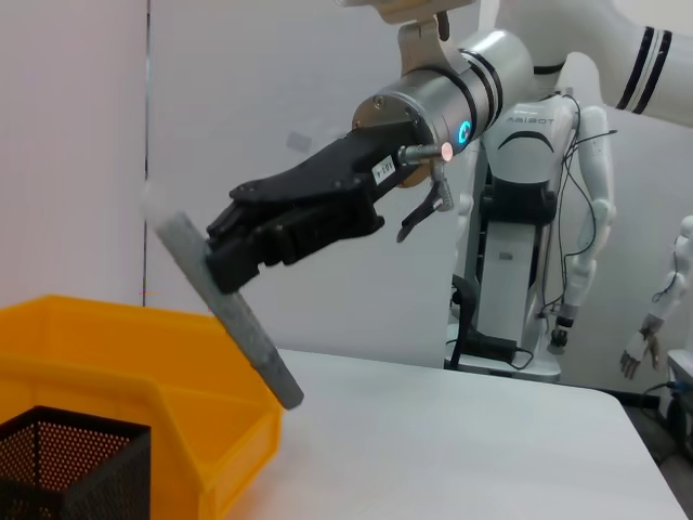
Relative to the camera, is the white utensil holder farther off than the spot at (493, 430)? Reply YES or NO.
I can't spot any white utensil holder.

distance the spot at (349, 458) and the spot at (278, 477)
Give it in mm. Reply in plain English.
It's about 68 mm.

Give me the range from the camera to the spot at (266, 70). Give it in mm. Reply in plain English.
About 804 mm.

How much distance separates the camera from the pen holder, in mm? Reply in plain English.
Its depth is about 363 mm.

